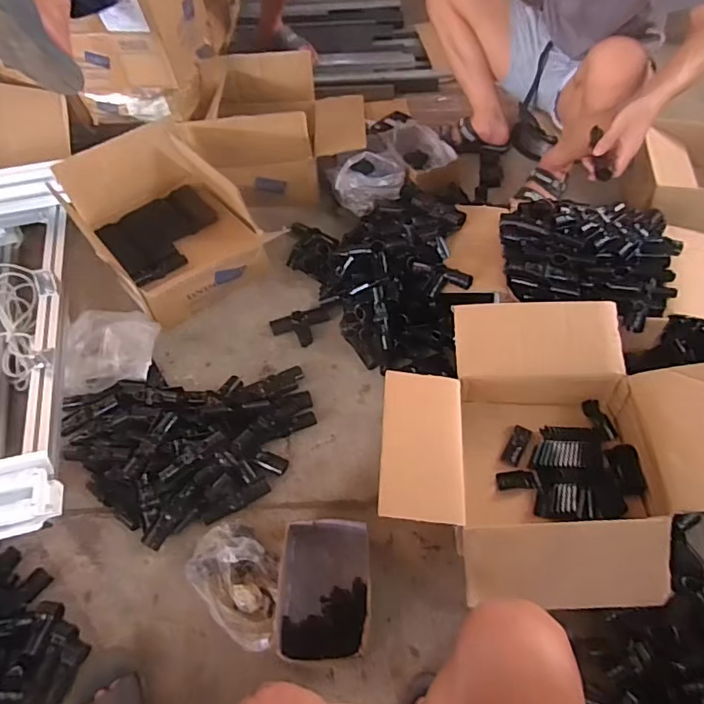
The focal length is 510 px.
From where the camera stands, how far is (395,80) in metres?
1.686

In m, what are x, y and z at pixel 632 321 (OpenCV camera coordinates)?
(0.538, -0.058, 0.977)

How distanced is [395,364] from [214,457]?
407mm

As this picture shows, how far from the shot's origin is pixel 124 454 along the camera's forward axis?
95.9 cm

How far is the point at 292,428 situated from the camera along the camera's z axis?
1.003 m

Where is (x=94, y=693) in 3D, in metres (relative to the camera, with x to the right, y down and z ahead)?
(-0.393, 0.523, 0.773)

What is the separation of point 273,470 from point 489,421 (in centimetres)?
42.2

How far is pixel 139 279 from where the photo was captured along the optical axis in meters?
1.108

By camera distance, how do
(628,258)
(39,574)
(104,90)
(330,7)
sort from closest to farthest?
(39,574)
(628,258)
(104,90)
(330,7)

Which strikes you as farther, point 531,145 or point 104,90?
point 531,145

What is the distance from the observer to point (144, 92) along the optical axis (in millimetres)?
1268

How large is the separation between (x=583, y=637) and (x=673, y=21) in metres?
1.369

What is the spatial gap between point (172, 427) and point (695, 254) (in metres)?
1.139

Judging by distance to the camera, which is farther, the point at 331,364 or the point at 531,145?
the point at 531,145

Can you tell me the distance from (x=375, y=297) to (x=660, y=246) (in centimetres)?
56.0

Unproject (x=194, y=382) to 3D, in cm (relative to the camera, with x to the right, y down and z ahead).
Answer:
(-33.5, 6.5, 108.7)

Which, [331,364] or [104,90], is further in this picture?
[104,90]

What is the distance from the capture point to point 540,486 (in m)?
0.884

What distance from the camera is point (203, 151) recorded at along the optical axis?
1231 mm

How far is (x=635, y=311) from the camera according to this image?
3.203 feet

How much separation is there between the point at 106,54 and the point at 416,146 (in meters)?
0.799

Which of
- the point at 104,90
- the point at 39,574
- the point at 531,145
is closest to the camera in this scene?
the point at 39,574

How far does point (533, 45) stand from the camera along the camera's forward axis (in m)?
1.345
